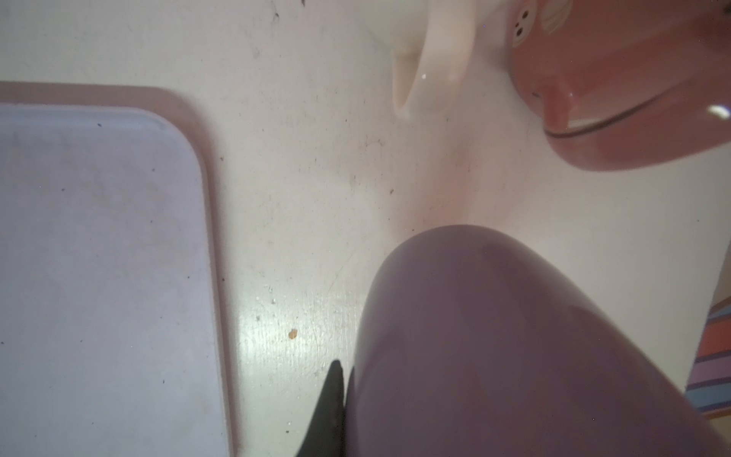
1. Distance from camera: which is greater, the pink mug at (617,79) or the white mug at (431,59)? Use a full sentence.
Looking at the pink mug at (617,79) and the white mug at (431,59), the one further back is the pink mug.
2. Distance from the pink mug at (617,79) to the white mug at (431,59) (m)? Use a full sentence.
The Euclidean distance from the white mug at (431,59) to the pink mug at (617,79) measures 0.094 meters.
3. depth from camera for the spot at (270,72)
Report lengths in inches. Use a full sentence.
The camera sees the spot at (270,72) at a depth of 5.8 inches.
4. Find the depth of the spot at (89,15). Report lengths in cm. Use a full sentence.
Relative to the camera, the spot at (89,15) sits at a depth of 13.8 centimeters.
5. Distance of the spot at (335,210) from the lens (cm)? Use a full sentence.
The depth of the spot at (335,210) is 16.5 centimeters.
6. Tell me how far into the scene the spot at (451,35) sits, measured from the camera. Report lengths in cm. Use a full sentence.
The range from the camera to the spot at (451,35) is 6.9 centimeters.
